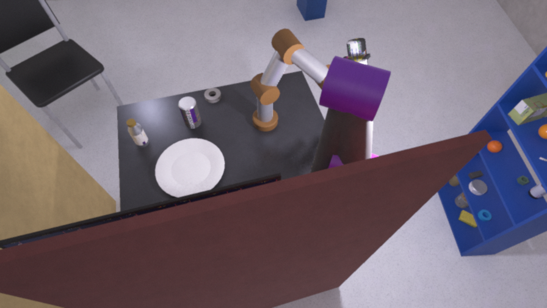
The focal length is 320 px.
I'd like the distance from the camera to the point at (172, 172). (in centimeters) 117.8cm
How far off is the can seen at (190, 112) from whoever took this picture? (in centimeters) 120.4cm
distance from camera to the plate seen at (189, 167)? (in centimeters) 119.0cm
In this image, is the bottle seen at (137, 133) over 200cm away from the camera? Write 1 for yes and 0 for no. 0
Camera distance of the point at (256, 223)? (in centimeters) 57.1cm
